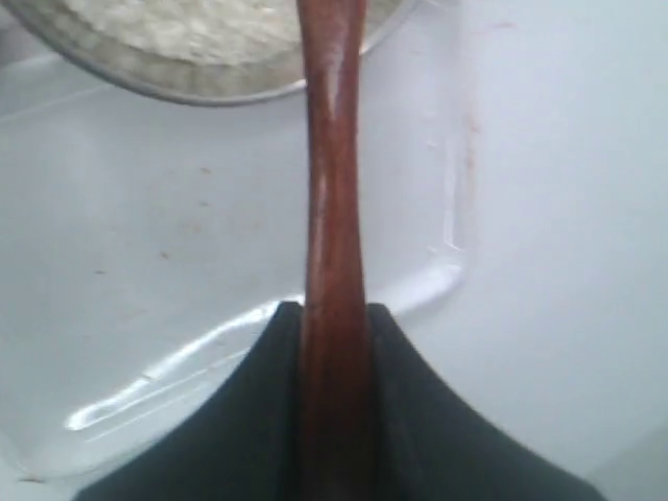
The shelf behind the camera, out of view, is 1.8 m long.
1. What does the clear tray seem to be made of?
Clear plastic
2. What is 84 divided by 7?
Twelve
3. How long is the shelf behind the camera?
The shelf is 1.8 m long.
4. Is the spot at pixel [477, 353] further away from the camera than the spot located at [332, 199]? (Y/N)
Y
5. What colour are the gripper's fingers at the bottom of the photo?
The gripper's fingers are dark grey or black.
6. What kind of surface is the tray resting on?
It is resting on a plain, pale surface.
